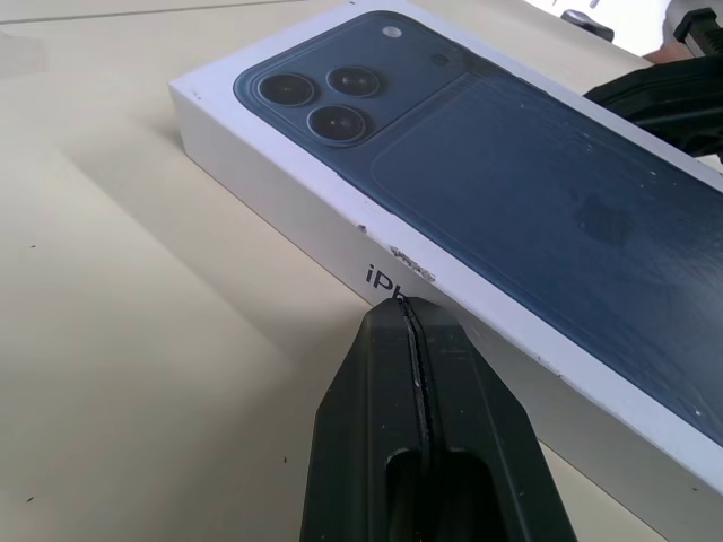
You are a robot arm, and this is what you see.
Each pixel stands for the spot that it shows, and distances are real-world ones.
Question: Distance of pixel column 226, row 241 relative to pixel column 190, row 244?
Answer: 9 millimetres

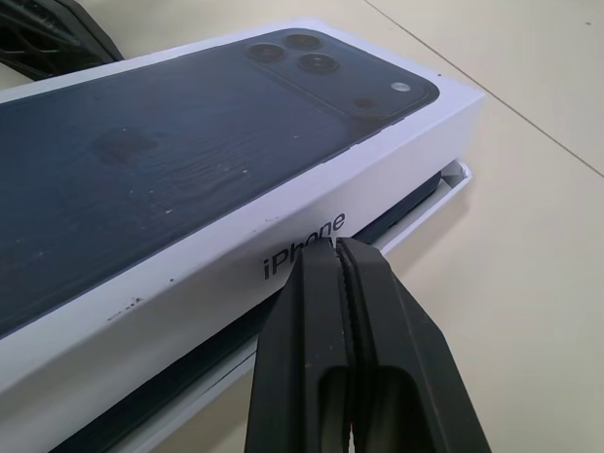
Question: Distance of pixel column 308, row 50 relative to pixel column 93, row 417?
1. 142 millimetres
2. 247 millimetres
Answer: 1

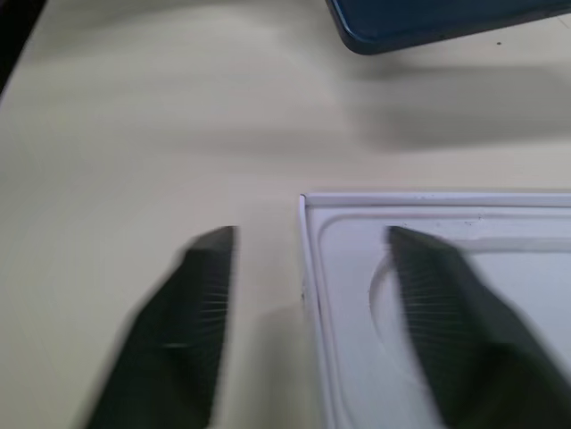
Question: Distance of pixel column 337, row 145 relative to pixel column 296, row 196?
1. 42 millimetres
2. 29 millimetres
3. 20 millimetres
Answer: 1

